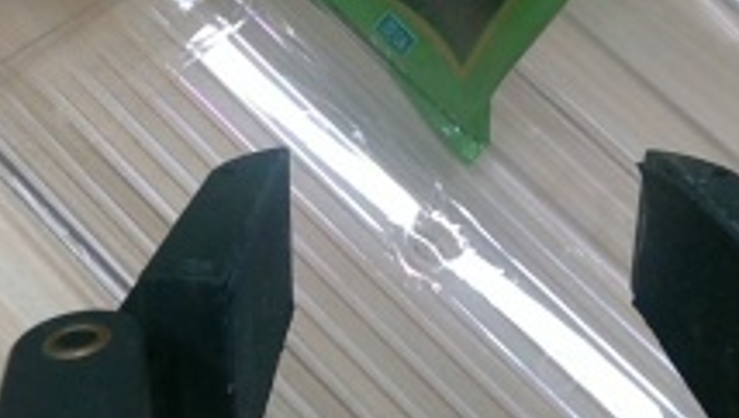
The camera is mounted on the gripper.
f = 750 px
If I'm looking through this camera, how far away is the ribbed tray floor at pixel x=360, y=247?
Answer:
Its depth is about 22.6 centimetres.
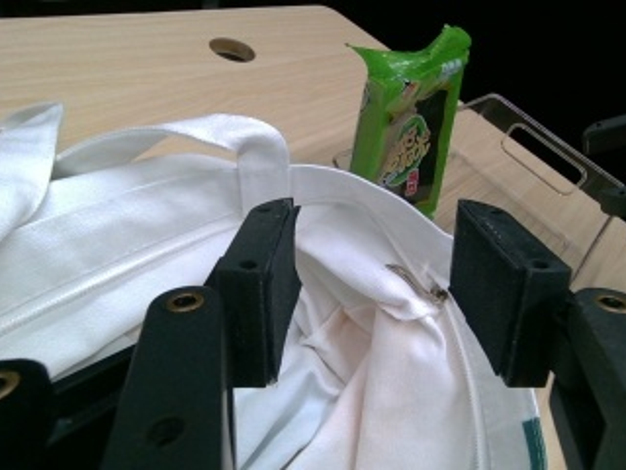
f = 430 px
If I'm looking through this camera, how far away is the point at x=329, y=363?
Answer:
Its depth is about 23.7 centimetres.
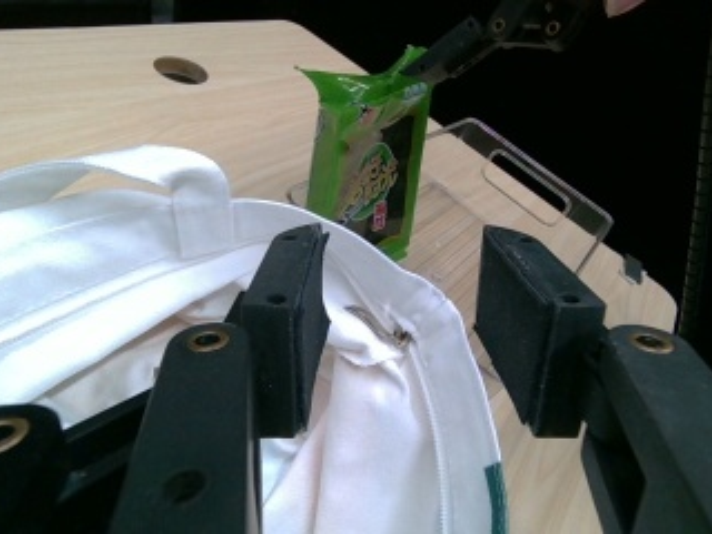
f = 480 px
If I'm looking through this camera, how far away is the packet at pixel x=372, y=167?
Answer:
Its depth is about 29.7 centimetres.
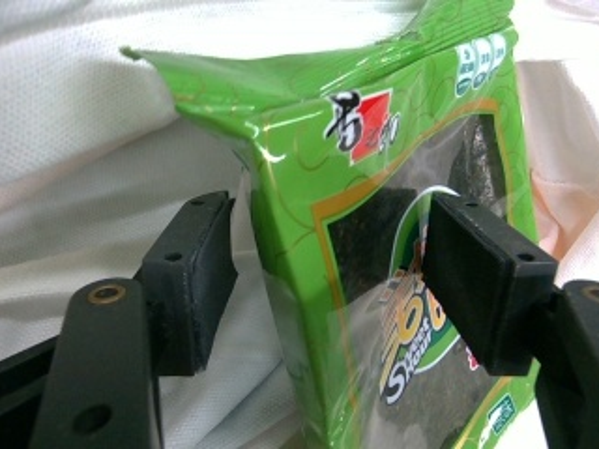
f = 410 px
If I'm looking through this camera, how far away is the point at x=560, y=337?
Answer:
Its depth is about 6.6 centimetres.
